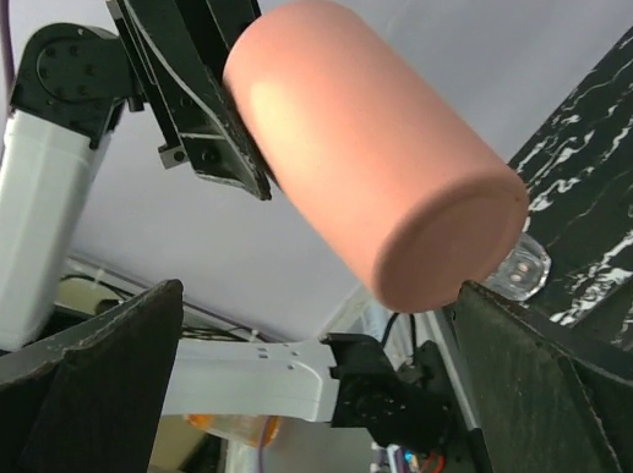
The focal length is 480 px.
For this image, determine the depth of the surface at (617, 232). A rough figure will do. Around 43 centimetres
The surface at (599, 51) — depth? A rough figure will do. Around 55 centimetres
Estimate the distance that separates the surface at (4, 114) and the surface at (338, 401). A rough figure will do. Around 58 centimetres
